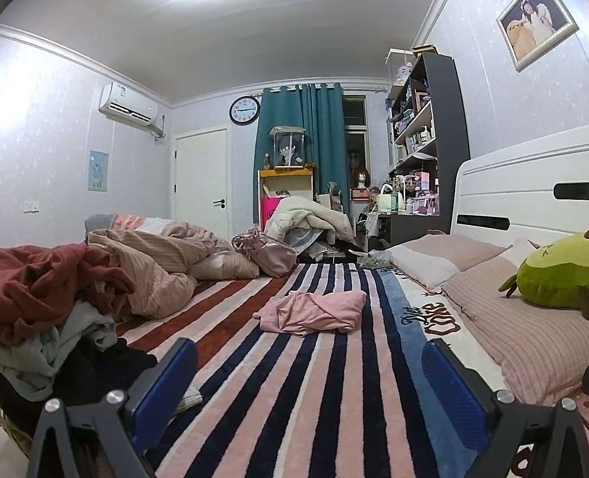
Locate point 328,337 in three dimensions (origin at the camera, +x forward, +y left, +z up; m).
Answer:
(0.614, -0.083, -0.239)

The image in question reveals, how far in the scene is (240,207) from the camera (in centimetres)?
328.6

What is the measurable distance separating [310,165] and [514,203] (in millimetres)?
2325

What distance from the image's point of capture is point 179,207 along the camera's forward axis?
340.6 centimetres

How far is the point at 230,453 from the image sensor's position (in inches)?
9.66

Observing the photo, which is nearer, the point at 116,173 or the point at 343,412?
the point at 343,412

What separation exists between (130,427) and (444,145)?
1845mm

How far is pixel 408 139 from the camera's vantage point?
2.245 meters

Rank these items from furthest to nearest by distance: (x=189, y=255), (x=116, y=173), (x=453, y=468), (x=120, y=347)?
(x=116, y=173), (x=189, y=255), (x=120, y=347), (x=453, y=468)

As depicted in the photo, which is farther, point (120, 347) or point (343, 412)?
point (343, 412)

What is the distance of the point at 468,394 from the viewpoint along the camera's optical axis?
0.201 ft

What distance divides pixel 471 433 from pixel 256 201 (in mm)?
3202

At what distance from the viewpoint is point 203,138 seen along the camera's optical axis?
10.749ft

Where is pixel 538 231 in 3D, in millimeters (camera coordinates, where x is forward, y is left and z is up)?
(664, -880, 56)

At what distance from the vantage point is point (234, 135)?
321.7 cm

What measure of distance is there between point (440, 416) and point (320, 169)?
9.619 ft

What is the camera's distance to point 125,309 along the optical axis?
63.1cm

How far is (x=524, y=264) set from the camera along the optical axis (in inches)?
18.33

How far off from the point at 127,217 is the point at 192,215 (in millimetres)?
2335

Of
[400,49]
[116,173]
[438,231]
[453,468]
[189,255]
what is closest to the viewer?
[453,468]

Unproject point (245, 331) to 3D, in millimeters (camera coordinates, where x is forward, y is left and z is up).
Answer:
(645, 127, -235)

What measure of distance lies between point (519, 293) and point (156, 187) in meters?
3.631

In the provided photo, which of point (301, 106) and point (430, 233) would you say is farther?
point (301, 106)
